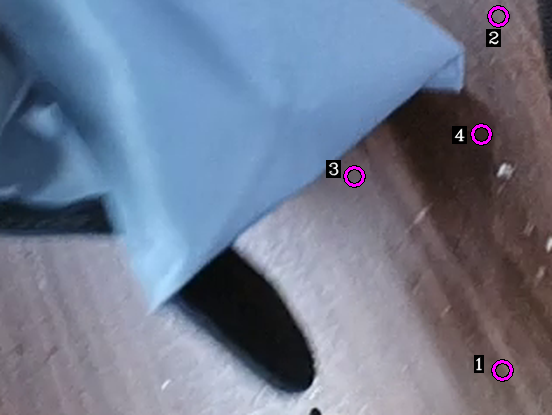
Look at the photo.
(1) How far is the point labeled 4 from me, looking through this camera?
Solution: Approximately 5.7 inches
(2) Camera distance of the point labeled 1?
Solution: Approximately 5.7 inches
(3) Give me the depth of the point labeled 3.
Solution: Approximately 6.3 inches
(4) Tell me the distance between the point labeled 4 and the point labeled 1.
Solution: Approximately 2.4 inches
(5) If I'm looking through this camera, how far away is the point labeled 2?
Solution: Approximately 5.6 inches
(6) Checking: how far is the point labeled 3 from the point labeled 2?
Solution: Approximately 2.3 inches
